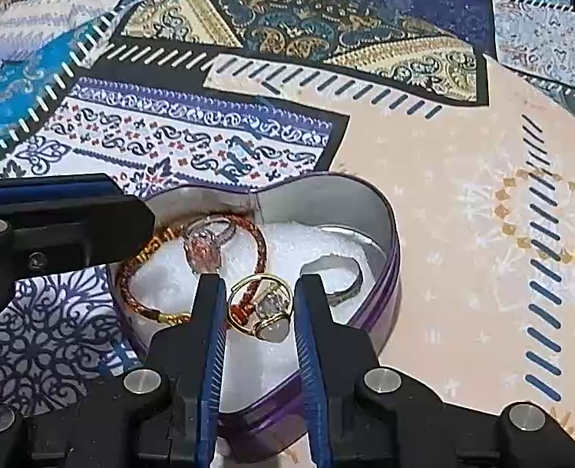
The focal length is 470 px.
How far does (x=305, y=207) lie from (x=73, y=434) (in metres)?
0.126

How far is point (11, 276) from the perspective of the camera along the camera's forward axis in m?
0.088

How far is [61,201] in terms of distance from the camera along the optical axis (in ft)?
0.351

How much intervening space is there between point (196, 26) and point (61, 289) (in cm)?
18.8

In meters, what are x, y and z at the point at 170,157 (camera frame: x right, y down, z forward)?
(-0.059, -0.039, 0.235)

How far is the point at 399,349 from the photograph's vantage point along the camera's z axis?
157 mm

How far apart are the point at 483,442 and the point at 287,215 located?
121 mm

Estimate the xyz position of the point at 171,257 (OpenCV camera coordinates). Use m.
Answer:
(-0.043, 0.009, 0.172)

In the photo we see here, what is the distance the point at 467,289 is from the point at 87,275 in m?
0.156

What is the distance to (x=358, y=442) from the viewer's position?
7.3 centimetres

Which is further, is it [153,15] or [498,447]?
[153,15]

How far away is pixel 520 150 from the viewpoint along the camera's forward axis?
214 millimetres

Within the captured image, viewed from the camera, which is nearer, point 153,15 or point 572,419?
point 572,419

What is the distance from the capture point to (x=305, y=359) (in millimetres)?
97

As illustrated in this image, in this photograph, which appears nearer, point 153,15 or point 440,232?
point 440,232

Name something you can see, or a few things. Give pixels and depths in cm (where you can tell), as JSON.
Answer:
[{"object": "braided red-and-gold bracelet", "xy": [152, 262]}, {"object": "heart-shaped tin", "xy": [363, 204], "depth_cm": 16.8}, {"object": "gold ring", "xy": [266, 307]}]

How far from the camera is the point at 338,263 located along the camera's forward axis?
162 mm

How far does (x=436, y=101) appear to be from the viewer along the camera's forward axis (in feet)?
0.819
